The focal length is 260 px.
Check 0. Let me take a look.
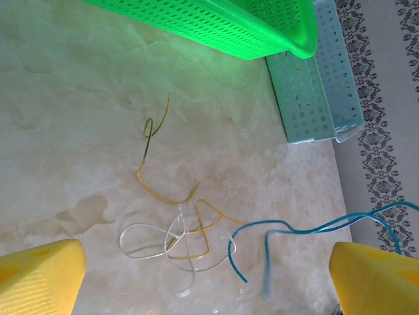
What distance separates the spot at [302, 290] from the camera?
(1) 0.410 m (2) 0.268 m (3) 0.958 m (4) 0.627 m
(1) 0.410 m
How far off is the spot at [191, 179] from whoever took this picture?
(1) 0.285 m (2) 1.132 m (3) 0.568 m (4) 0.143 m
(1) 0.285 m
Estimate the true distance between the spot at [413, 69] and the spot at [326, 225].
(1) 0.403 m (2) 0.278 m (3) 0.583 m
(1) 0.403 m
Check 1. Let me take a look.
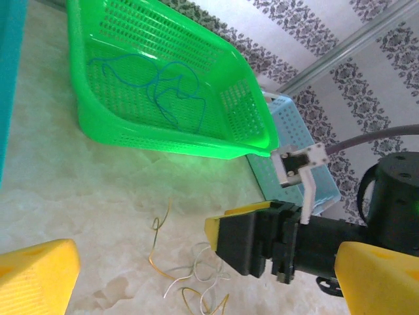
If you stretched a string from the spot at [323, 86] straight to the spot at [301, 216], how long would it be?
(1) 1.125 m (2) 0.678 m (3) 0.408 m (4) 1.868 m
(2) 0.678 m
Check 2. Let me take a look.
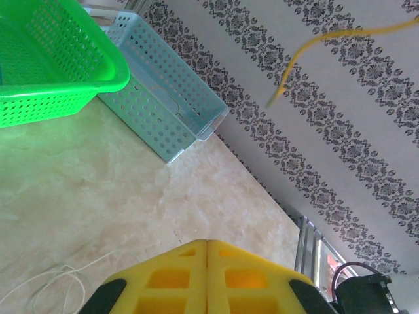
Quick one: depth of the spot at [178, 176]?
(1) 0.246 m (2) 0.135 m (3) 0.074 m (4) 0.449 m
(4) 0.449 m
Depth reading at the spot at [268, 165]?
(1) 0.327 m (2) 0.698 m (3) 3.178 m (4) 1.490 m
(2) 0.698 m
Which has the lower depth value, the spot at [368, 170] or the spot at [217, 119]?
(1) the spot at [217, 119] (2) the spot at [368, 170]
(1) the spot at [217, 119]
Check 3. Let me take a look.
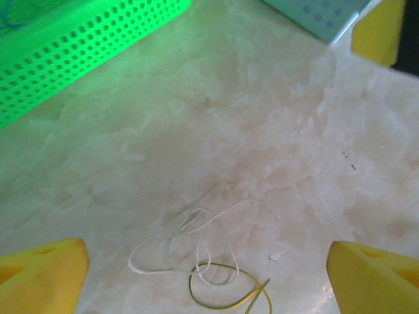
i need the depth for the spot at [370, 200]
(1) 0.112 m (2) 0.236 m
(2) 0.236 m
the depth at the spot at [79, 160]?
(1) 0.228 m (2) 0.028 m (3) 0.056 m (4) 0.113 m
(1) 0.228 m
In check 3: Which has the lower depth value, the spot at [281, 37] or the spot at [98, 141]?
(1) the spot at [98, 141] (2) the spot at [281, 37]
(1) the spot at [98, 141]
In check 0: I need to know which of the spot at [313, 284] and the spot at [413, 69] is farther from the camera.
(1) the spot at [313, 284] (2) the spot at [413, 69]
(2) the spot at [413, 69]
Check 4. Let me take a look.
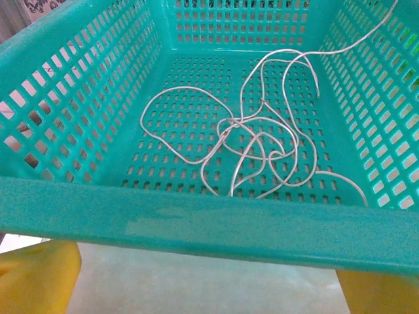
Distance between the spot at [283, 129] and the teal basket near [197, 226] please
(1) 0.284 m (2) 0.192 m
(2) 0.192 m
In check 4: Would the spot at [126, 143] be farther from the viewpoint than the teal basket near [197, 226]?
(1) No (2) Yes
(2) Yes
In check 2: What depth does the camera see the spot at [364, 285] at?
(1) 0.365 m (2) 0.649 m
(1) 0.365 m
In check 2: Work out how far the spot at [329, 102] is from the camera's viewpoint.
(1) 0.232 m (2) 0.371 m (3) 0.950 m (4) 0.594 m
(4) 0.594 m
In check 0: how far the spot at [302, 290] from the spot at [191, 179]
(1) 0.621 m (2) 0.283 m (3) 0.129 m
(2) 0.283 m
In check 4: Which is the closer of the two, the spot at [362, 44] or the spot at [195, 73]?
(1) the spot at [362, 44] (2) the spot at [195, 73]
(1) the spot at [362, 44]
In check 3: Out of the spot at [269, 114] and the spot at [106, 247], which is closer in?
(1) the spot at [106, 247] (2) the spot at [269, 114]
(1) the spot at [106, 247]
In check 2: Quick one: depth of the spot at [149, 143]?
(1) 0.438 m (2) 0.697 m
(1) 0.438 m
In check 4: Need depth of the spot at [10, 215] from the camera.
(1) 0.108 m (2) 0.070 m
(2) 0.070 m
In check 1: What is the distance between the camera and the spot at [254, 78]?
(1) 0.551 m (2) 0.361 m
(1) 0.551 m
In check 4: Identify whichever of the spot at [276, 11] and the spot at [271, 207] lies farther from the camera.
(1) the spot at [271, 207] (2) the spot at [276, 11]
(2) the spot at [276, 11]
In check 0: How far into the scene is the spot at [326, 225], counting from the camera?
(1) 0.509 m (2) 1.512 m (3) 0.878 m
(1) 0.509 m
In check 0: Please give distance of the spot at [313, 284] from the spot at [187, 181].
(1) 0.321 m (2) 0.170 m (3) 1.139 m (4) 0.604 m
(1) 0.321 m
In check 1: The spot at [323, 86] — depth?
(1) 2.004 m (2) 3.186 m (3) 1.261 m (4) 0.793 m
(4) 0.793 m
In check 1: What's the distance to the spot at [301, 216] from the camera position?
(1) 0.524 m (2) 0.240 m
(2) 0.240 m
